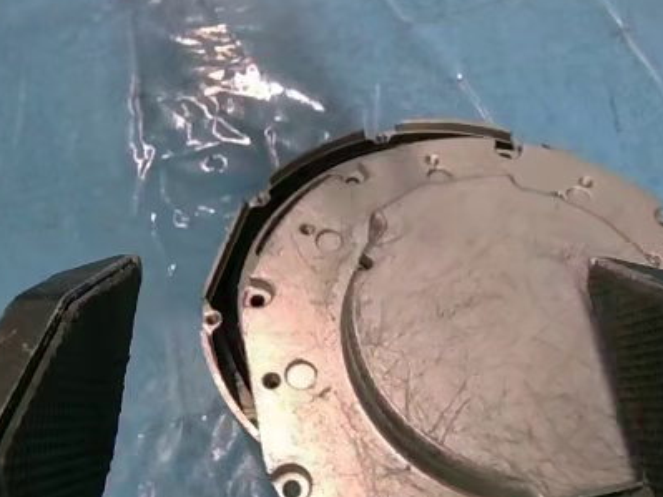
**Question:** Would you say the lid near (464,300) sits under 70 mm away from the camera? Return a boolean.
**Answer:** false

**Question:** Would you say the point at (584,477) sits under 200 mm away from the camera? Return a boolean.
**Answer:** true

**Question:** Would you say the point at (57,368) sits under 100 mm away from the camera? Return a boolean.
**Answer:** true

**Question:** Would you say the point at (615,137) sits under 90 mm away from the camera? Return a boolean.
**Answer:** false

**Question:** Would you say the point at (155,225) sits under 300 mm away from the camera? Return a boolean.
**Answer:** true

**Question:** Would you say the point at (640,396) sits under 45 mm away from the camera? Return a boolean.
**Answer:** false

